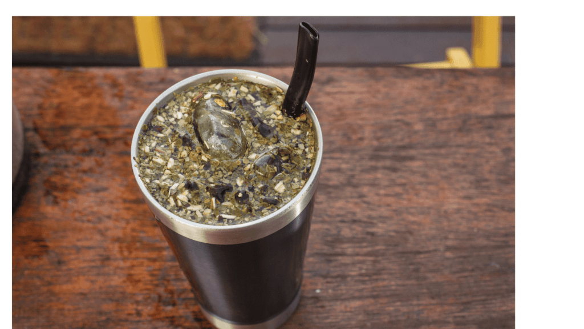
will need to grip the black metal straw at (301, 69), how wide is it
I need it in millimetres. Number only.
9
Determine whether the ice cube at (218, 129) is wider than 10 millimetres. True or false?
True.
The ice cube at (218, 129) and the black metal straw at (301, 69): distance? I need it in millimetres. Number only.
49
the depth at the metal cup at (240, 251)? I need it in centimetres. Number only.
27.6
